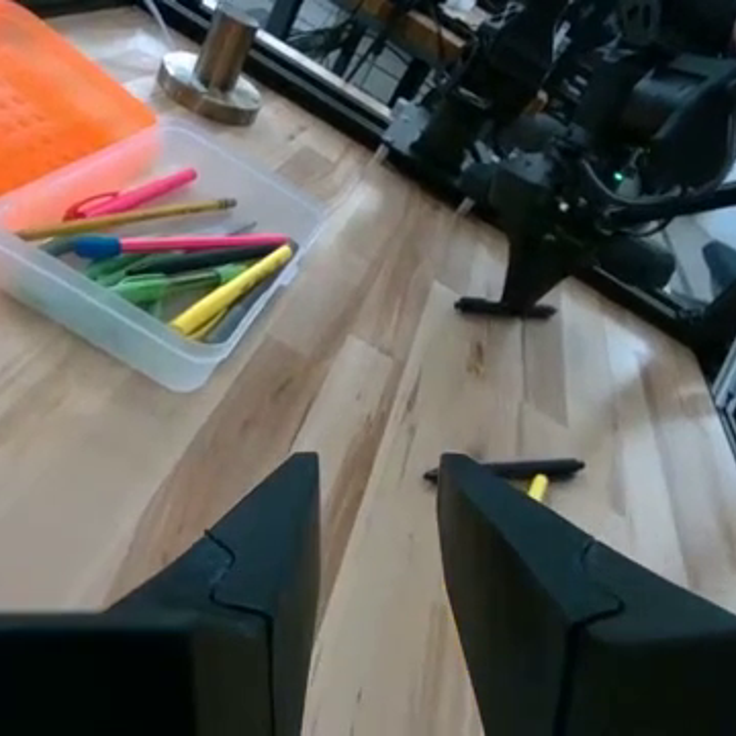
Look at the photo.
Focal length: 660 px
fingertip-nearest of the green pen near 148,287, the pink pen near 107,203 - the green pen
